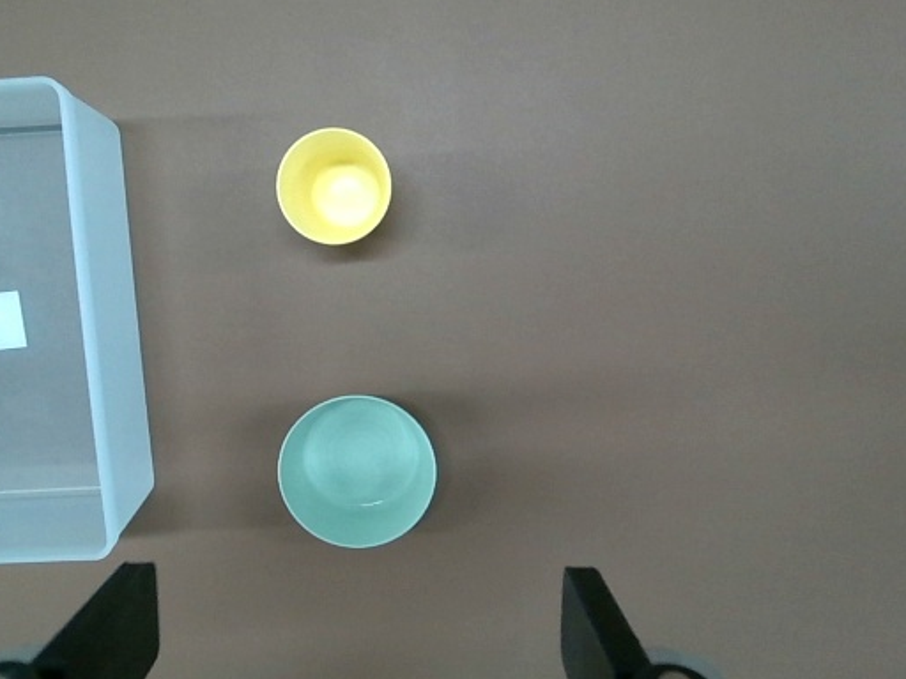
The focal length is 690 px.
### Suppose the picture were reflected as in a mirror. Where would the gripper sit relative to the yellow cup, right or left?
left

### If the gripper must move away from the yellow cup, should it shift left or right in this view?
right

